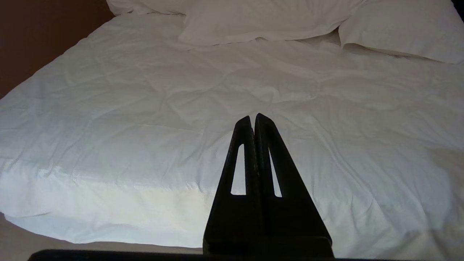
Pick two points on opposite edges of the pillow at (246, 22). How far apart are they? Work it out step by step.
Real size ≈ 59.8 cm
Opposite edges: (185, 22), (340, 22)
Size in the image = 340 - 185 = 155 px
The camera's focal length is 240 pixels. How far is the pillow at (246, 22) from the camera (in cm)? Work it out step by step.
Depth = focal length × real size / size in the image = 240 × 59.8 / 155 = 92.6 cm
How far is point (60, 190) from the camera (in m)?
0.561
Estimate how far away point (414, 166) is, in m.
0.487
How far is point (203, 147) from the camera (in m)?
0.536
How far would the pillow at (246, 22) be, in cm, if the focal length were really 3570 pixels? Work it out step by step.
Depth = focal length × real size / size in the image = 3570 × 59.8 / 155 = 1377.3 cm
